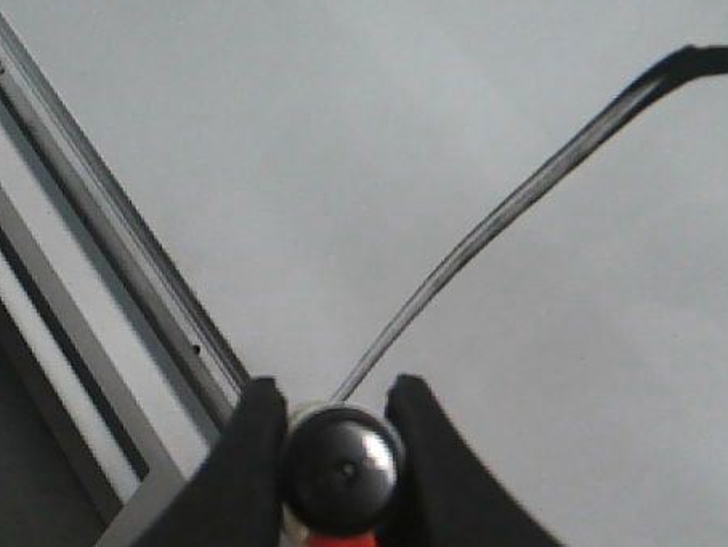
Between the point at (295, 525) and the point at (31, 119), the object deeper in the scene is the point at (31, 119).
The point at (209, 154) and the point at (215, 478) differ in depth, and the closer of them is the point at (215, 478).
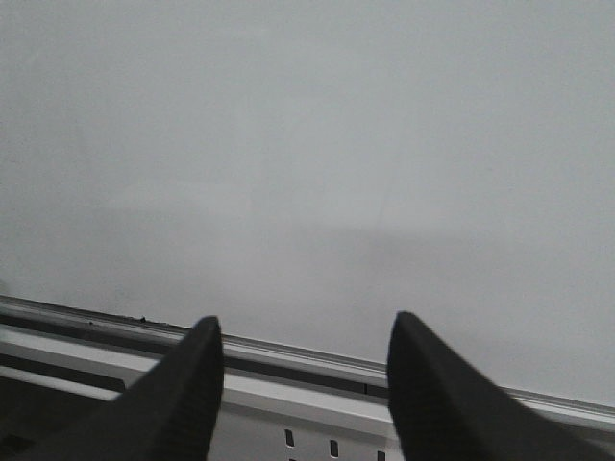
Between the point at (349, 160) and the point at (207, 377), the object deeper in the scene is the point at (349, 160).
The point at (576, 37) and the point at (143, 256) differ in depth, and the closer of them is the point at (576, 37).
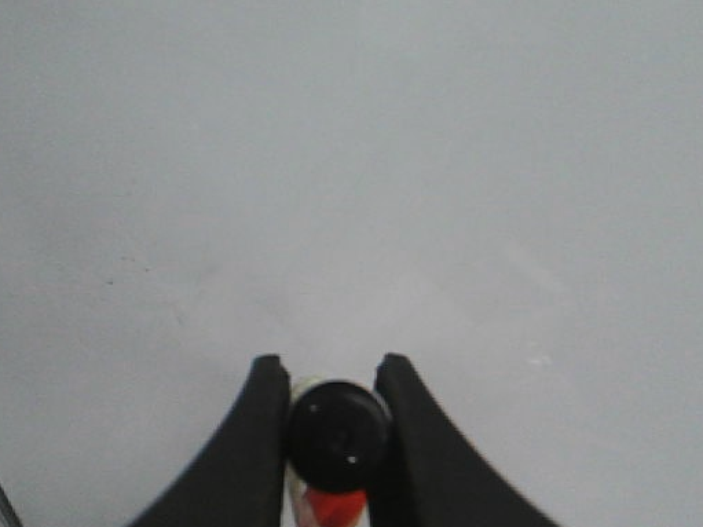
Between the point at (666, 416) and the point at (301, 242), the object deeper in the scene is the point at (301, 242).
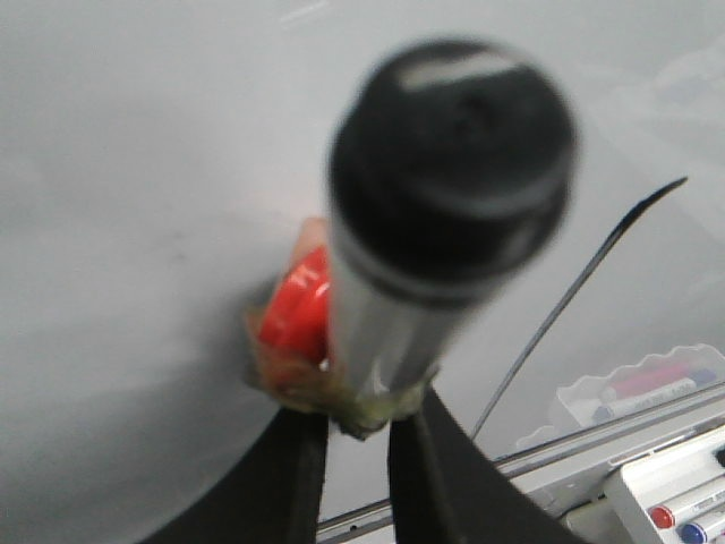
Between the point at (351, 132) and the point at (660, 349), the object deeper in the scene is the point at (660, 349).
